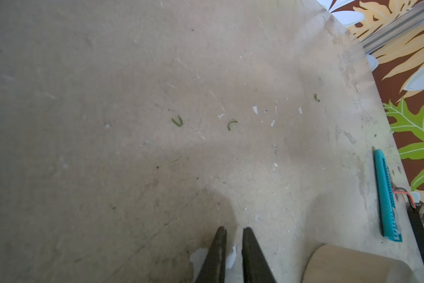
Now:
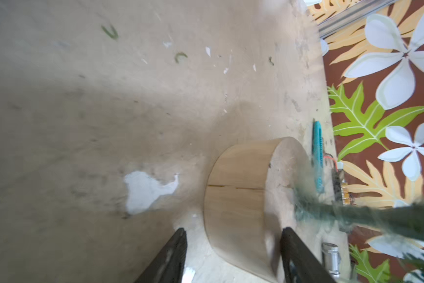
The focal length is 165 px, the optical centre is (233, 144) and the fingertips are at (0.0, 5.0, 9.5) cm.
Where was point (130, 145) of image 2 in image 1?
[193, 222]
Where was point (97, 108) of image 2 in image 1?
[168, 192]
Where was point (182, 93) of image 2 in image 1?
[235, 157]
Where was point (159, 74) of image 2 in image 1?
[215, 145]
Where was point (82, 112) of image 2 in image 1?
[158, 199]
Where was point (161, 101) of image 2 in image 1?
[218, 172]
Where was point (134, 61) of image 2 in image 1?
[195, 140]
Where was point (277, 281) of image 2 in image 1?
out of view
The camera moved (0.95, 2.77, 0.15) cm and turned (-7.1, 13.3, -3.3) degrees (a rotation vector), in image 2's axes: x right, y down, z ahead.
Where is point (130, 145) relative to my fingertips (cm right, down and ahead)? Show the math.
Match in image 1: (193, 222)
Lens distortion: small
With the camera's turn undone = (193, 222) rotated by (7.1, -13.3, 3.3) degrees = (148, 200)
Disparity in y = 200 - 145 = 55 px
Pixels from centre = 200 - 144 = 56 px
Depth = (focal length * move down - pixels from centre * move ahead) / disparity = (165 * 2.77 - 56 * 0.15) / 55 = (457.05 - 8.4) / 55 = 448.65 / 55 = 8.2 cm
Right of the camera = (x - centre x) * depth / focal length = (130 - 233) * 8.2 / 165 = -5.1 cm
Down from the camera = (y - centre y) * depth / focal length = (145 - 144) * 8.2 / 165 = 0.0 cm
From the fingertips = (right, down, depth) - fingertips = (-5.1, 0.0, 8.2) - (0.0, 5.0, 9.5) = (-5.1, -5.0, -1.3) cm
Between the fingers? no
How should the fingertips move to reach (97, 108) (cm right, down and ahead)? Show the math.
Match in image 1: (168, 192)
Lens distortion: small, but non-square pixels can throw off triangulation
Depth: about 8.0 cm
Right of the camera = (x - centre x) * depth / focal length = (97 - 233) * 8.0 / 165 = -6.6 cm
Down from the camera = (y - centre y) * depth / focal length = (108 - 144) * 8.0 / 165 = -1.7 cm
From the fingertips = (right, down, depth) - fingertips = (-6.6, -1.7, 8.0) - (0.0, 5.0, 9.5) = (-6.6, -6.7, -1.5) cm
Between the fingers? no
